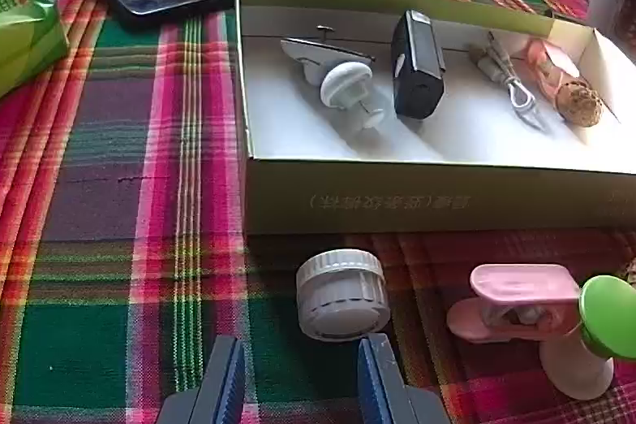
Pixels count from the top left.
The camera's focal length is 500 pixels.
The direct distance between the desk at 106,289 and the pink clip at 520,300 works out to 0.13 metres.
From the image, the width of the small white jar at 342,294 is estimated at 0.03 metres.
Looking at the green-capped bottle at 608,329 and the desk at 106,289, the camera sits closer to the green-capped bottle.
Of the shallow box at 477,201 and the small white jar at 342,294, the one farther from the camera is the shallow box.
